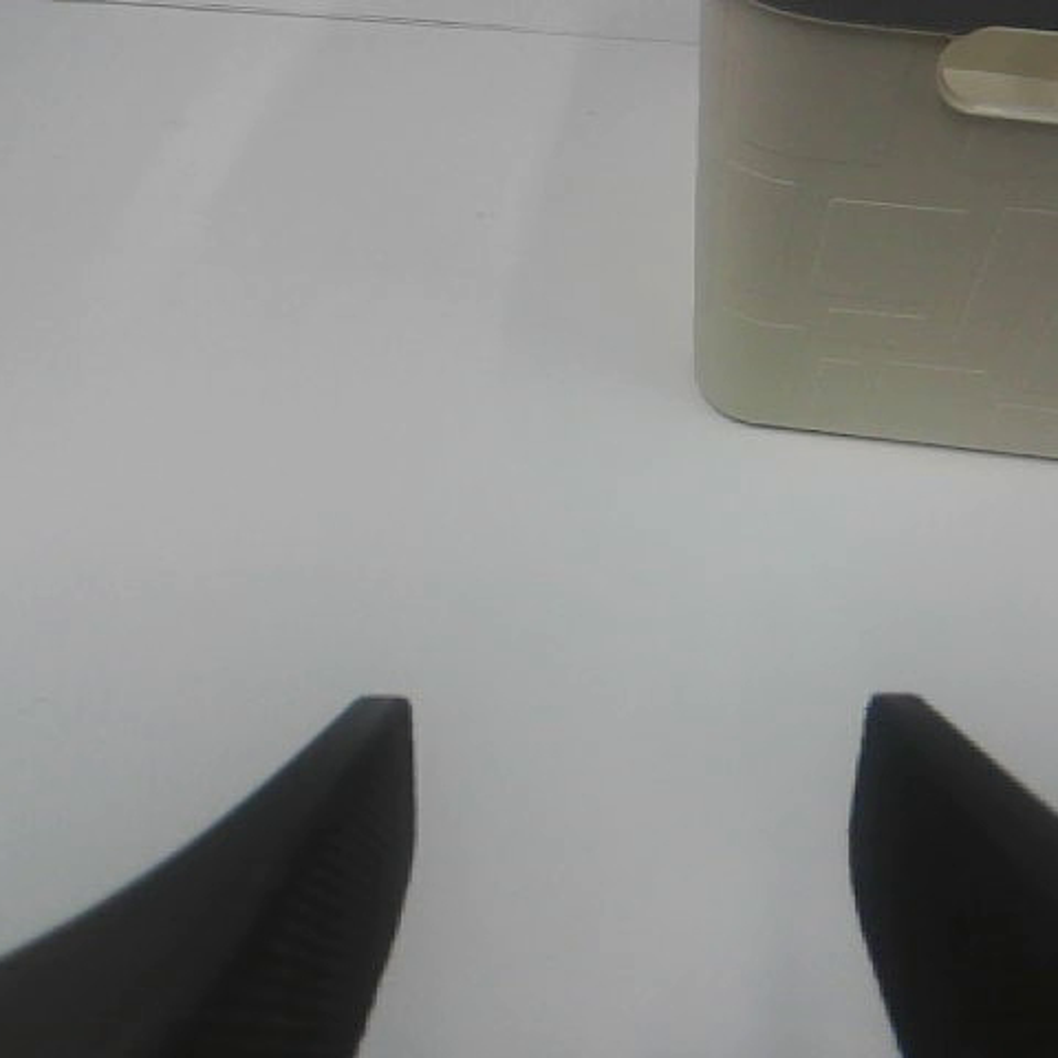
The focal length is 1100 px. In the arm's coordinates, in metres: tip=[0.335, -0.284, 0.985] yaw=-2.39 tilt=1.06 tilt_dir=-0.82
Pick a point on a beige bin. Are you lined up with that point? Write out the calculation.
Beige bin: pixel (988, 285)
Going straight down, the gripper lands: below the picture
Offset right in the picture ≈ 0.131 m
Offset up in the picture ≈ 0.253 m
Picture right, in the arm's axes = (cos(yaw), sin(yaw)) = (cos(-2.39), sin(-2.39)) = (-0.731, -0.683)
Picture up, in the arm's axes = (-sin(yaw), cos(yaw)) = (0.683, -0.731)
Move = offset right × picture right + offset up × picture up = 0.131 × (-0.731, -0.683) + 0.253 × (0.683, -0.731) = (0.077, -0.274) m
Goal = tip + move = (0.335, -0.284) + (0.077, -0.274) = (0.412, -0.558) m
Length of the move = √(0.077² + (-0.274)²) = 0.285 m
Lined up (within 0.02 m)? 0.285 ≥ 0.02, so no
